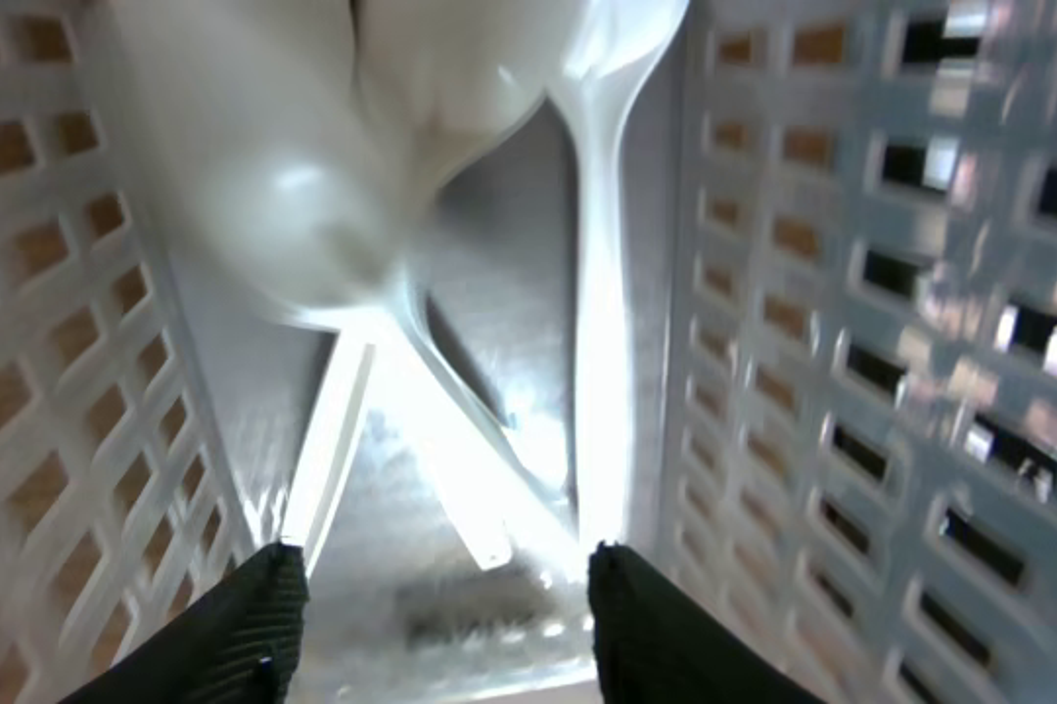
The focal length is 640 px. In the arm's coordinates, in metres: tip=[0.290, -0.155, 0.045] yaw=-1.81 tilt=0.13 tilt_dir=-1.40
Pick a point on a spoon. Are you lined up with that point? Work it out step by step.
Spoon: at (615, 57)
Spot straight below the gripper: (407, 406)
Offset right in the image ≈ 0.039 m
Offset up in the image ≈ 0.072 m
Image right, in the arm's axes = (cos(yaw), sin(yaw)) = (cos(-1.81), sin(-1.81)) = (-0.237, -0.972)
Image up, in the arm's axes = (-sin(yaw), cos(yaw)) = (0.972, -0.237)
Move = offset right × image right + offset up × image up = 0.039 × (-0.237, -0.972) + 0.072 × (0.972, -0.237) = (0.061, -0.055) m
Goal = tip + move = (0.290, -0.155) + (0.061, -0.055) = (0.351, -0.210) m
Distance to move = √(0.061² + (-0.055)²) = 0.082 m
Lined up (within 0.02 m)? 0.082 ≥ 0.02, so no
